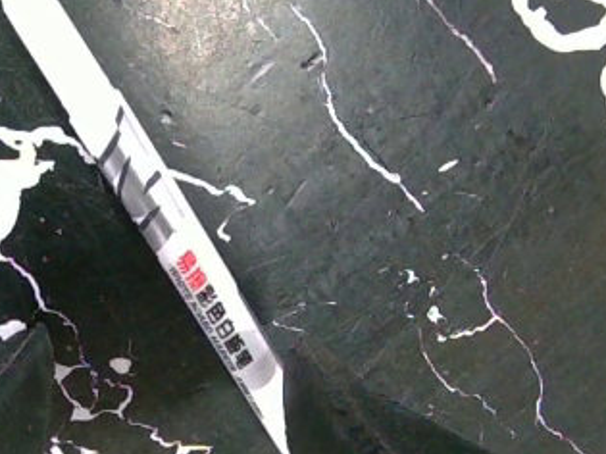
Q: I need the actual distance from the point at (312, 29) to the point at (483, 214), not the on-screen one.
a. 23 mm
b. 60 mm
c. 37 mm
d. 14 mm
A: b.
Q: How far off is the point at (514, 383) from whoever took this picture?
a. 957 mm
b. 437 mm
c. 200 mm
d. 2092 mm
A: c.
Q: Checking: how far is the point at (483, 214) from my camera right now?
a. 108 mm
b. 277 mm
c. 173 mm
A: c.
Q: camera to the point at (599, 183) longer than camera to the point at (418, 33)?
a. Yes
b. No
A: a.
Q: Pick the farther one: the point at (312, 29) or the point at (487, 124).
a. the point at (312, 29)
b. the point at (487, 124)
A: b.
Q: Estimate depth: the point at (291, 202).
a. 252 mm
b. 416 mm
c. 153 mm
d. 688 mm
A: c.
